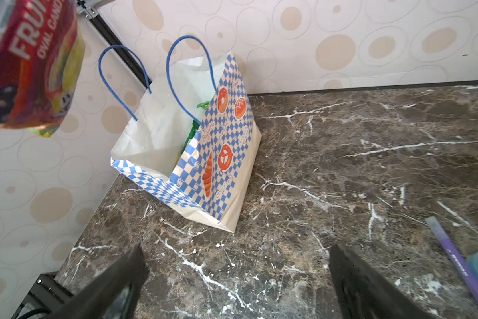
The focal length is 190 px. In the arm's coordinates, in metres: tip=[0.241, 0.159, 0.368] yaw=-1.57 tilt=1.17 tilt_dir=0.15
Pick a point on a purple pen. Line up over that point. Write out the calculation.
Purple pen: at (460, 269)
Where the gripper would land: (304, 297)
Gap right in the picture: about 0.247 m
Gap up in the picture: about 0.030 m
Picture right, in the arm's axes = (cos(yaw), sin(yaw)) = (cos(-1.57), sin(-1.57)) = (0.001, -1.000)
Picture up, in the arm's axes = (-sin(yaw), cos(yaw)) = (1.000, 0.001)
Move = gap right * picture right + gap up * picture up = 0.247 * (0.001, -1.000) + 0.030 * (1.000, 0.001) = (0.030, -0.247) m
Target = tip + move = (0.241, 0.159) + (0.030, -0.247) = (0.271, -0.088) m
Length of the move = sqrt(0.030^2 + (-0.247)^2) = 0.249 m
Already lined up (within 0.02 m)? 0.249 >= 0.02, so no
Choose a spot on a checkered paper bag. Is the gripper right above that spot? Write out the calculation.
Checkered paper bag: at (223, 154)
Where the gripper would land: (304, 297)
Gap right in the picture: about -0.102 m
Gap up in the picture: about 0.213 m
Picture right, in the arm's axes = (cos(yaw), sin(yaw)) = (cos(-1.57), sin(-1.57)) = (0.001, -1.000)
Picture up, in the arm's axes = (-sin(yaw), cos(yaw)) = (1.000, 0.001)
Move = gap right * picture right + gap up * picture up = -0.102 * (0.001, -1.000) + 0.213 * (1.000, 0.001) = (0.213, 0.102) m
Target = tip + move = (0.241, 0.159) + (0.213, 0.102) = (0.454, 0.261) m
Length of the move = sqrt(0.213^2 + 0.102^2) = 0.236 m
Lined up (within 0.02 m)? 0.236 >= 0.02, so no
